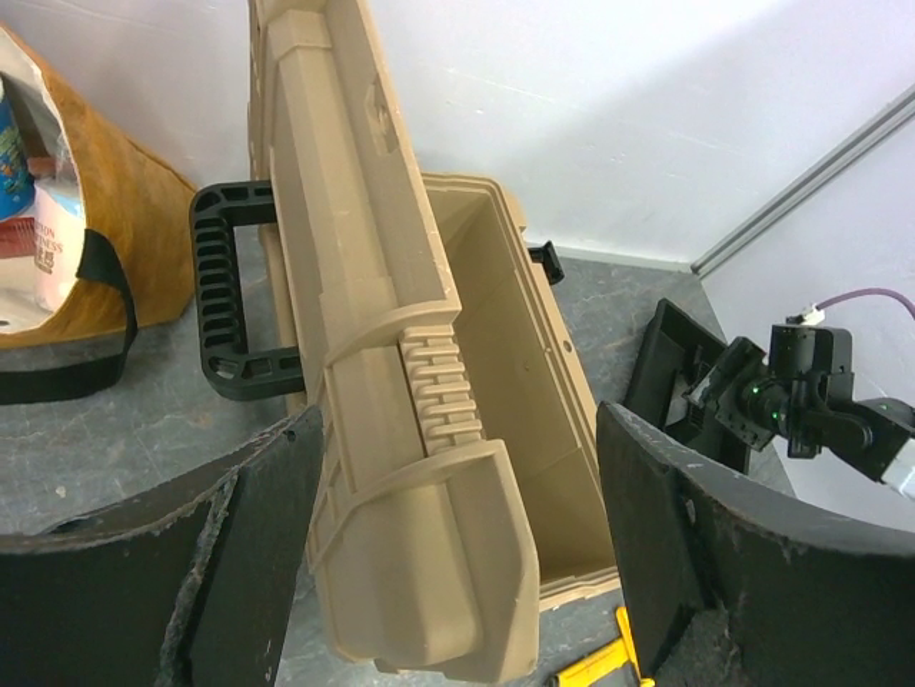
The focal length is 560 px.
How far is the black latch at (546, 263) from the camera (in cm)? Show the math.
Real size ~ 4.6 cm
Edges: (540, 248), (555, 284)
Apparent size = sqrt((555 - 540)**2 + (284 - 248)**2) = 39 px
Distance from the camera = focal length * real size / apparent size = 560 * 4.6 / 39 = 66.1 cm
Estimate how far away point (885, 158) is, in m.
0.812
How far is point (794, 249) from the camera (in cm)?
93.3
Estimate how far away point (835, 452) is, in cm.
52.2
